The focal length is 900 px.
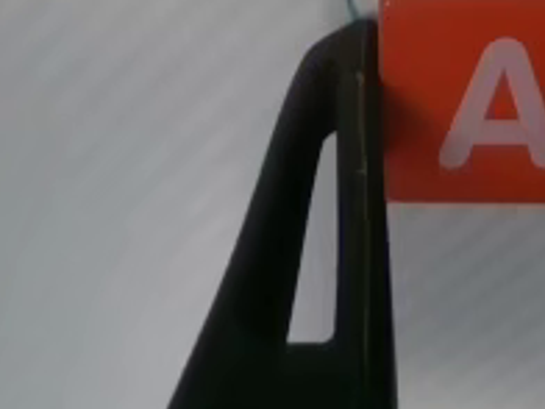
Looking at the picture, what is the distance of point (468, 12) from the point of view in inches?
4.06

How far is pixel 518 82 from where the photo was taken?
10.7 cm

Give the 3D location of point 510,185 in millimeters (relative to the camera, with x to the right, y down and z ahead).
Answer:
(31, -2, 115)

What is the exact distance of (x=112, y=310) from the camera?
0.501 ft

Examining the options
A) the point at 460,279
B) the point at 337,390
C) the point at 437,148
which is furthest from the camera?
the point at 460,279

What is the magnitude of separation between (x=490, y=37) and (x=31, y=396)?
103 millimetres

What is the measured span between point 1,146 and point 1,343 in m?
0.038

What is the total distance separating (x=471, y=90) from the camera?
0.108m

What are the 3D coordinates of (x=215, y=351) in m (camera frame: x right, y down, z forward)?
(-0.004, 0.013, 0.082)

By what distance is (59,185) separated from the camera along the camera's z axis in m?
0.141

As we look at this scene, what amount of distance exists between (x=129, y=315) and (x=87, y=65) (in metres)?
0.044

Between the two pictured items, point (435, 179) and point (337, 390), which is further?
point (435, 179)

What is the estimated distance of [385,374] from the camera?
80 millimetres

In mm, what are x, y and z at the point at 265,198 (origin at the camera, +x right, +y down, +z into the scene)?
(0, -1, 97)

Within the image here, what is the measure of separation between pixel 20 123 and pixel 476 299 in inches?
2.91

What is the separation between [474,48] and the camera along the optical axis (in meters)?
0.105

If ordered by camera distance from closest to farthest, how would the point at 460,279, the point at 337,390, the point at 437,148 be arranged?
1. the point at 337,390
2. the point at 437,148
3. the point at 460,279

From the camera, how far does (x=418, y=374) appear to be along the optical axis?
0.153 metres

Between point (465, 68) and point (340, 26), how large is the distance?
2.1 cm

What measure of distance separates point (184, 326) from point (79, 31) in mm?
52

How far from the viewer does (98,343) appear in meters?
0.157
